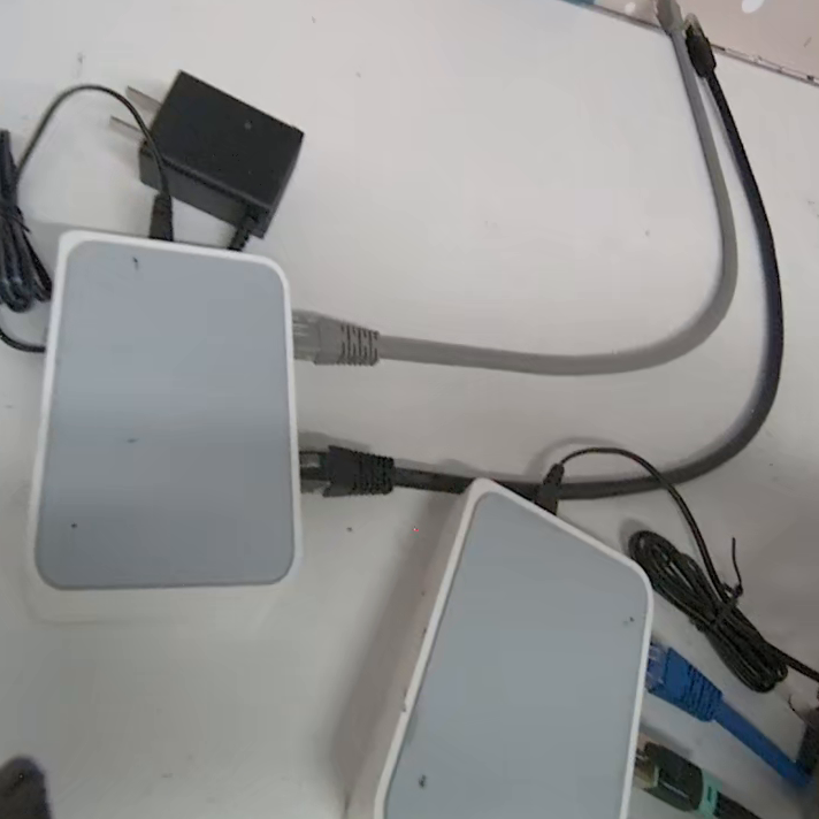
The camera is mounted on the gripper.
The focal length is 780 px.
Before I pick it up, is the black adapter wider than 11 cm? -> No.
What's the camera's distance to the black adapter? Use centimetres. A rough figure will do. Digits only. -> 27
